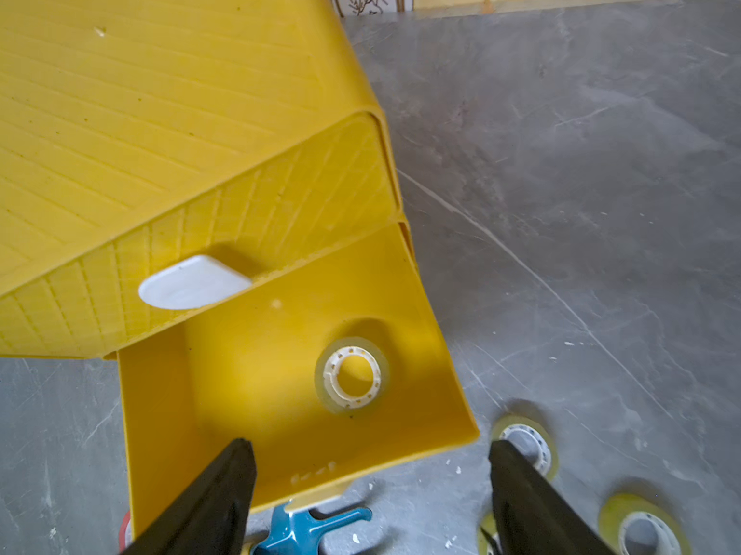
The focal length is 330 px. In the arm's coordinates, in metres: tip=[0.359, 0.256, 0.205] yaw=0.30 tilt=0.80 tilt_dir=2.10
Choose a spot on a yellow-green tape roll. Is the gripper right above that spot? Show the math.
Yellow-green tape roll: pixel (625, 509)
Where the gripper would land: (417, 409)
Error right in the picture ~ 0.140 m
Error up in the picture ~ -0.057 m
Picture right, in the arm's axes = (cos(yaw), sin(yaw)) = (cos(0.30), sin(0.30)) = (0.955, 0.296)
Picture up, in the arm's axes = (-sin(yaw), cos(yaw)) = (-0.296, 0.955)
Move = error right * picture right + error up * picture up = 0.140 * (0.955, 0.296) + (-0.057) * (-0.296, 0.955) = (0.151, -0.013) m
New position = tip + move = (0.359, 0.256) + (0.151, -0.013) = (0.510, 0.243) m
Length of the move = sqrt(0.151**2 + (-0.013)**2) = 0.152 m
Lined up (within 0.02 m)? 0.152 >= 0.02, so no
